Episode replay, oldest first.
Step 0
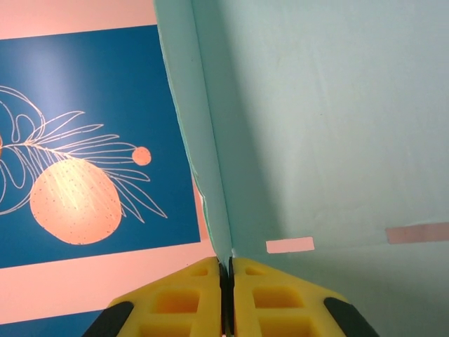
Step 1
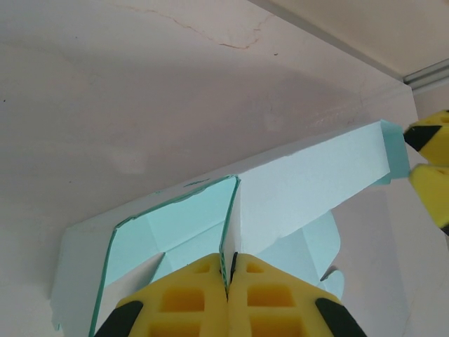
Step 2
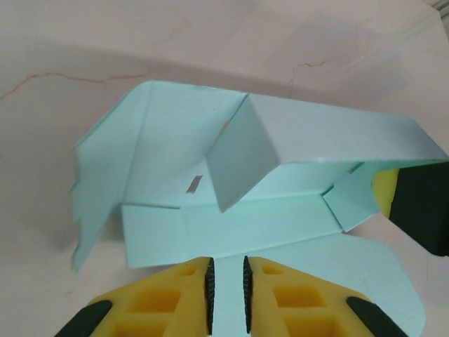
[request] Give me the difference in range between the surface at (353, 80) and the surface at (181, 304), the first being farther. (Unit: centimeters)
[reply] Roughly 28.4 cm farther from the camera.
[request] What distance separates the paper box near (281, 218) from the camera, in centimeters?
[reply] Its depth is about 23.0 cm.
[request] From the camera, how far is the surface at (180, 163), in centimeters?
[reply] Approximately 14.9 cm.
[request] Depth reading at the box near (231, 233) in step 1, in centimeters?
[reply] 10.4 cm, roughly.
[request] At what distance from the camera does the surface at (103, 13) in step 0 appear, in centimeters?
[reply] Roughly 47.4 cm from the viewpoint.
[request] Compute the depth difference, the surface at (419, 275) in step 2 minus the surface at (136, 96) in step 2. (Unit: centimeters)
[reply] By about 20.9 cm.
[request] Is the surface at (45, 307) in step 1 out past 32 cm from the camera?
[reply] nope
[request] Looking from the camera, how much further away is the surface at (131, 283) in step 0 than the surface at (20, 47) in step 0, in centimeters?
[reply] 9.6 cm.
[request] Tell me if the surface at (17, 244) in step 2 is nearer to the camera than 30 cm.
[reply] yep
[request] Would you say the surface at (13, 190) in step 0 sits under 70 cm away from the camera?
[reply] yep
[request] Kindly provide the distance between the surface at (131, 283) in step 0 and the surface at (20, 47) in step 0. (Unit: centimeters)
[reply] About 49.0 cm, straight-line.
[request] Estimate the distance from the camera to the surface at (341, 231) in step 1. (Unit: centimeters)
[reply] About 31.9 cm.
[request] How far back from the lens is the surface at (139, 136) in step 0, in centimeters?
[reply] I'd say 51.9 cm.
